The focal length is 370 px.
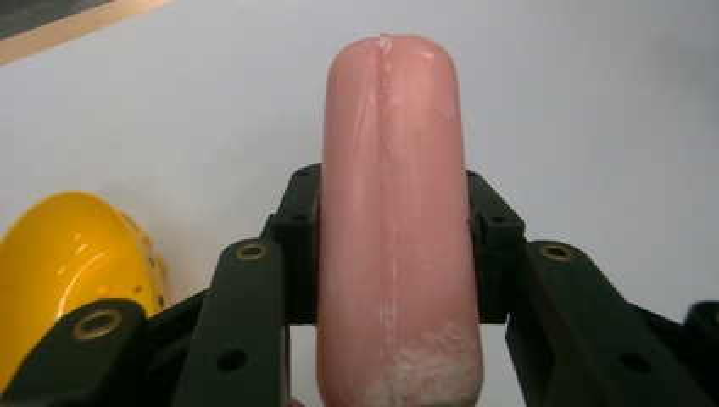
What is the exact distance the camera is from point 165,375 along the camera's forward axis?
0.207 ft

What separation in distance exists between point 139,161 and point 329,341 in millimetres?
245

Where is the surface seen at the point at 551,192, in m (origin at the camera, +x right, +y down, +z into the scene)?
(0.136, -0.008, 0.260)

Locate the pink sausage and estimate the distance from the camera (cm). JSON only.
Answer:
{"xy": [390, 238], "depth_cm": 7.5}

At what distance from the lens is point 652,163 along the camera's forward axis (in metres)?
0.273

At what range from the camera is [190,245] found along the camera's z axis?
23.4cm

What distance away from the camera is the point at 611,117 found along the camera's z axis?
291 mm

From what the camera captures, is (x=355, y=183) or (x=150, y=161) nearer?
(x=355, y=183)

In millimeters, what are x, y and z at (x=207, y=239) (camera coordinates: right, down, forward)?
(-97, 23, 235)

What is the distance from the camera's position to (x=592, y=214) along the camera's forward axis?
0.253m

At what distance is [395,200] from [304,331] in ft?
0.526

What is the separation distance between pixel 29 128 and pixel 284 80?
0.620 feet

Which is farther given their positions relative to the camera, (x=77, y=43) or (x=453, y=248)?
(x=77, y=43)

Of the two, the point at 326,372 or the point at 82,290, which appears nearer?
the point at 326,372

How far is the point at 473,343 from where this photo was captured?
2.80 inches

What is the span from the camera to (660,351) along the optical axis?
53 millimetres

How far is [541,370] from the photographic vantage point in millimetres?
69

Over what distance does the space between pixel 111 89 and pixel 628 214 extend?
397 mm
